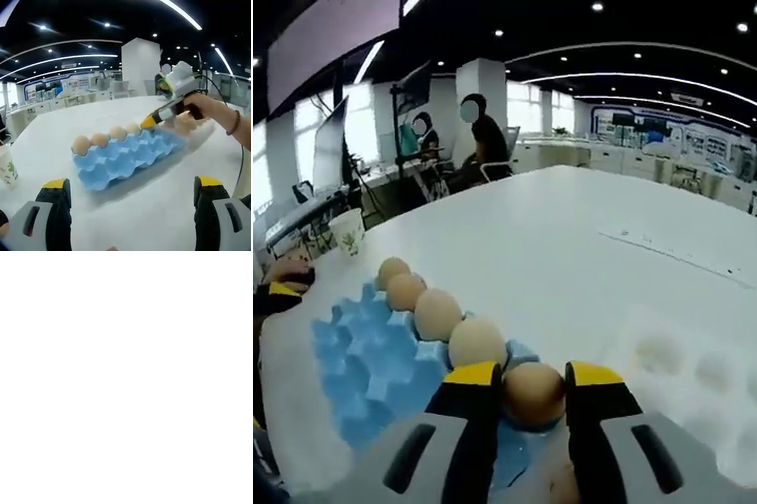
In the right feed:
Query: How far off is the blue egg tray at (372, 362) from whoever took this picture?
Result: 5.2 inches.
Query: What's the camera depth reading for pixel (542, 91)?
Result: 199.4 inches.
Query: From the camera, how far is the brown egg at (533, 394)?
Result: 3.4 inches.
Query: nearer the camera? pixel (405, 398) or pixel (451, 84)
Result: Pixel (405, 398).
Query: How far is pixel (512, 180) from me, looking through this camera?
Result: 28.2 inches.
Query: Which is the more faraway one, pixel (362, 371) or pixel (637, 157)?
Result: Pixel (637, 157).
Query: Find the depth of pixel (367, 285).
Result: 8.7 inches.
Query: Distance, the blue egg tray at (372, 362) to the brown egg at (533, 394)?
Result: 4.9 inches.
